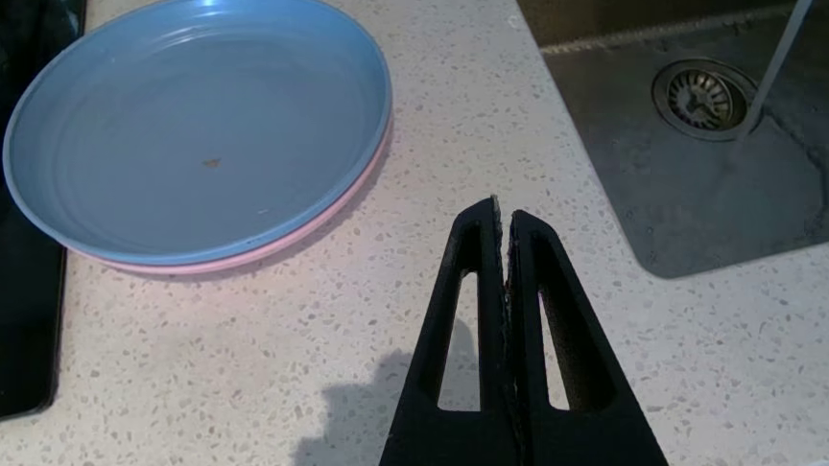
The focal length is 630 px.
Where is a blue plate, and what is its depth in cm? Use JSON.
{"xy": [199, 125], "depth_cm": 33.8}
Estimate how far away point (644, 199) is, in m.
0.614
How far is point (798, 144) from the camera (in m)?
0.643
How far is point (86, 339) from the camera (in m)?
0.293
